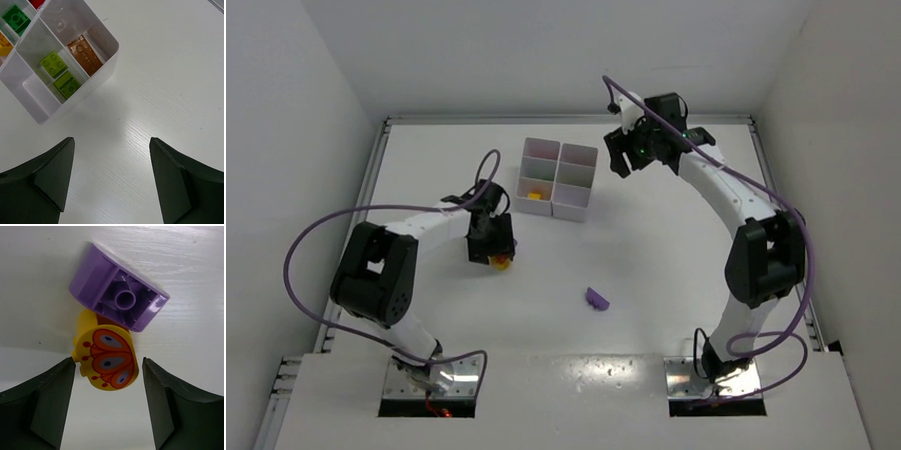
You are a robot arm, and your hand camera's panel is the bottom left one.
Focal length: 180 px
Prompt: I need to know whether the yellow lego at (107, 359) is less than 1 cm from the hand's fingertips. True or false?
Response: False.

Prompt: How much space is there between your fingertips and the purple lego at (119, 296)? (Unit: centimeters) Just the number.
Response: 6

